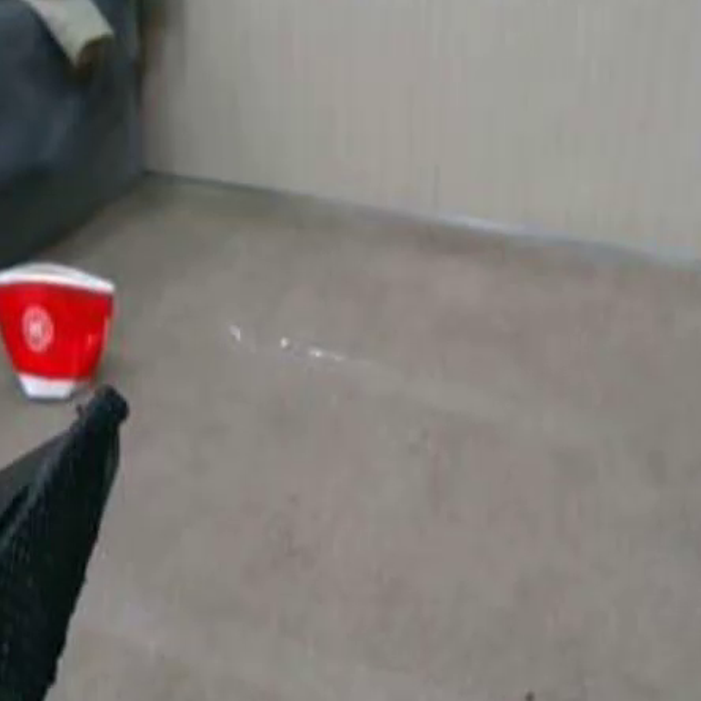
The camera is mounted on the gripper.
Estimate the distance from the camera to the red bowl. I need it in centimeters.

85.9 centimeters

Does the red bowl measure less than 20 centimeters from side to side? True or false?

true

